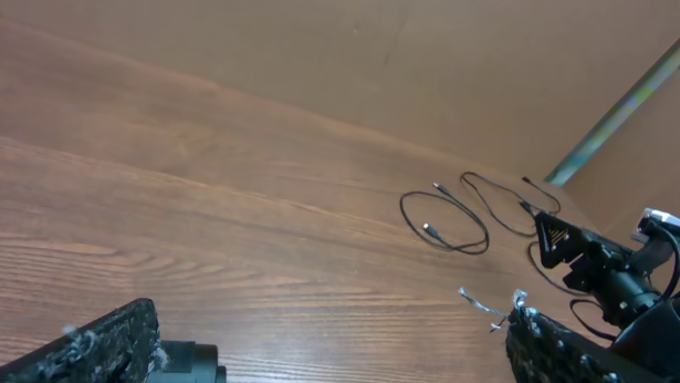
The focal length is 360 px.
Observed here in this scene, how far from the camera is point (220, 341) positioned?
0.408 m

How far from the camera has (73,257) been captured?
41.7 cm

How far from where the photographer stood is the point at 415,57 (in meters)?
0.880

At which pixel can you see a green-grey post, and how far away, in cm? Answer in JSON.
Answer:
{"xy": [617, 104], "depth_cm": 103.1}

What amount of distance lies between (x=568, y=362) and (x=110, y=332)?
9.5 centimetres

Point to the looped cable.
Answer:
(404, 209)

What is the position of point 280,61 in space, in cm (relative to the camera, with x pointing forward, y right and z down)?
(85.3, -14.2, -30.9)

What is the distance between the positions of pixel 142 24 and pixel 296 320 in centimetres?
71.6

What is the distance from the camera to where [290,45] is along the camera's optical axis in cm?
83.4

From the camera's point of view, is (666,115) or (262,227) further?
(666,115)

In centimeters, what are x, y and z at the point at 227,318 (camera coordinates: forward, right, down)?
(43.2, -13.7, 15.3)

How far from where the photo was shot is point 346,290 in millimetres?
533

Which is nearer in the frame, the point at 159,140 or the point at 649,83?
the point at 159,140

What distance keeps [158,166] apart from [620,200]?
1.168m

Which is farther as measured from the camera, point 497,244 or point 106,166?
point 497,244

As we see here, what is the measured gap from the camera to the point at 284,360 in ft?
1.378

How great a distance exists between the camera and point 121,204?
49.8 cm

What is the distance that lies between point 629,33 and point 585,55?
0.104 m

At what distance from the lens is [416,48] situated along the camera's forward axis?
86.7 centimetres
